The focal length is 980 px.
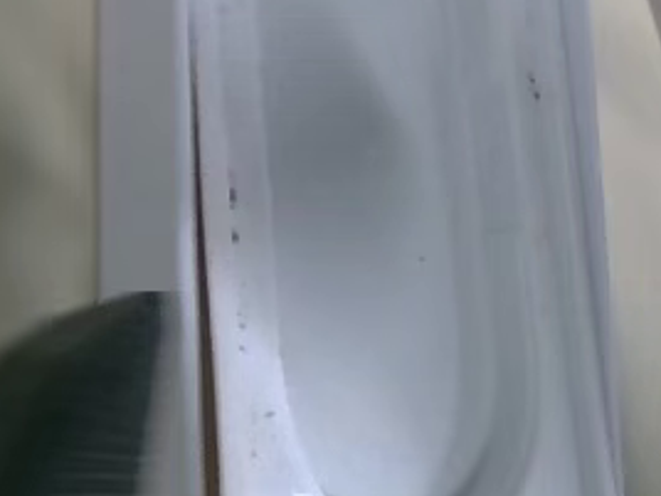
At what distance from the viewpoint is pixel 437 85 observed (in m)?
0.164

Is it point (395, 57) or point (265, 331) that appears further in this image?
point (395, 57)

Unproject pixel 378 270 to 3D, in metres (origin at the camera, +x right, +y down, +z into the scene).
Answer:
(0.007, 0.003, 0.147)

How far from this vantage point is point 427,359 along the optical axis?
0.153 metres

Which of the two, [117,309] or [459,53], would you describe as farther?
[459,53]

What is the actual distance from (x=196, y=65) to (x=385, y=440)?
0.207ft

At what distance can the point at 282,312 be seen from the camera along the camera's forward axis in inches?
5.12

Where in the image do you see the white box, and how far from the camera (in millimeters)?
[141,265], 112 millimeters

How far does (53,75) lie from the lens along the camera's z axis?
118mm

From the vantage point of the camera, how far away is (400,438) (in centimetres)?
14.5

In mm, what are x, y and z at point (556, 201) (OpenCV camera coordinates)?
(39, -8, 166)

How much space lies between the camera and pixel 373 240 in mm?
147

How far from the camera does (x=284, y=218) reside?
132mm

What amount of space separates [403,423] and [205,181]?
0.183 ft

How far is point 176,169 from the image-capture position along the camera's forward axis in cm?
10.8

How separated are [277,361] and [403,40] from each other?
6.8cm

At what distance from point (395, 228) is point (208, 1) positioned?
53 mm
